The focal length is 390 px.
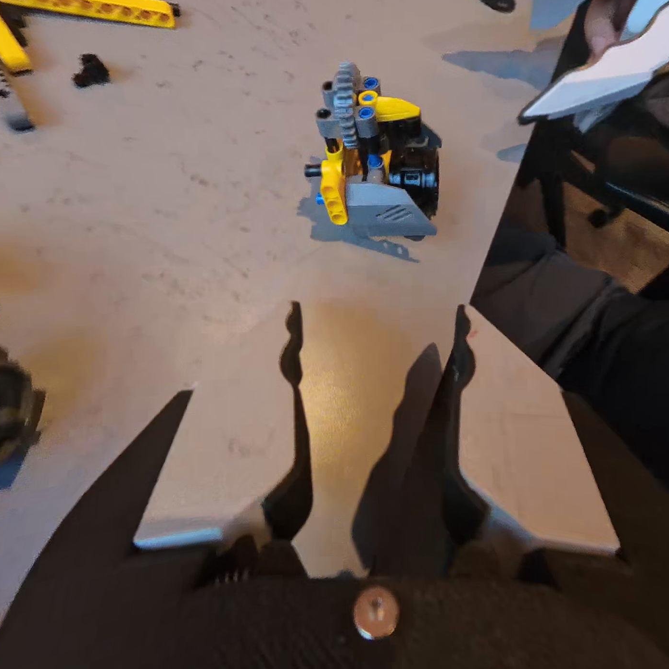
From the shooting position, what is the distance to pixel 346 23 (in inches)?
9.46

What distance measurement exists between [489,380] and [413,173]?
0.112 m

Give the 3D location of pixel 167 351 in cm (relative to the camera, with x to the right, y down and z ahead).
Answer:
(-6.1, 0.7, 15.4)

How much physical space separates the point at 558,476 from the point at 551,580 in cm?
1.9

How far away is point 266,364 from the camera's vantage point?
0.102 m

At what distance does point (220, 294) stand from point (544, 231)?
3.902ft

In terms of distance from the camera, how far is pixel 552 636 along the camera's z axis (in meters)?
0.044

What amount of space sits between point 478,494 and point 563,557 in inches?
0.60

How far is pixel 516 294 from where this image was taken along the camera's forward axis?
0.294 meters

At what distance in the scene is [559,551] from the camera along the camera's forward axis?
5.6cm

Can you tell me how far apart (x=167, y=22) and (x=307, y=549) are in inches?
9.98

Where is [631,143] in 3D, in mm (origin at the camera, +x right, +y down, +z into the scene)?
(263, -168, 315)

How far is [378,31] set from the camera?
0.243 m

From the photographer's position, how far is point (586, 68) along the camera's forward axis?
0.186m

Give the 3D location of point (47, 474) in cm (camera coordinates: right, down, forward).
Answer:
(-8.9, 4.5, 13.4)

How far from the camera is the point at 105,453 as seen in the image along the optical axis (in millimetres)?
138

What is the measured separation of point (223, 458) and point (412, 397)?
0.329 ft

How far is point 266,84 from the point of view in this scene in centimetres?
21.1
